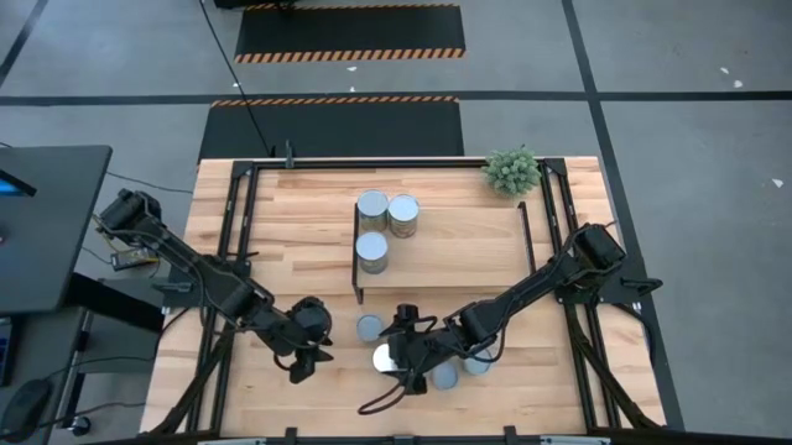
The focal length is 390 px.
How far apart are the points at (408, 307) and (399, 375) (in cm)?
13.6
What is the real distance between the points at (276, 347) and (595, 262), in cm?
56.1
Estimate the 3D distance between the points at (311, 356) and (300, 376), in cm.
3.9
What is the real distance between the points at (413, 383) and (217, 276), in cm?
42.0
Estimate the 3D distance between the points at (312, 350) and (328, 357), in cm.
5.8
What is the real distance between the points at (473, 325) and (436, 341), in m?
0.081
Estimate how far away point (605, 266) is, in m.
0.674
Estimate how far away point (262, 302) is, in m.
0.698
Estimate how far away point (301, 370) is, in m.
0.721
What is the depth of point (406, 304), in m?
0.831
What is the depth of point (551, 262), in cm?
66.1
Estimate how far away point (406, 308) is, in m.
0.828
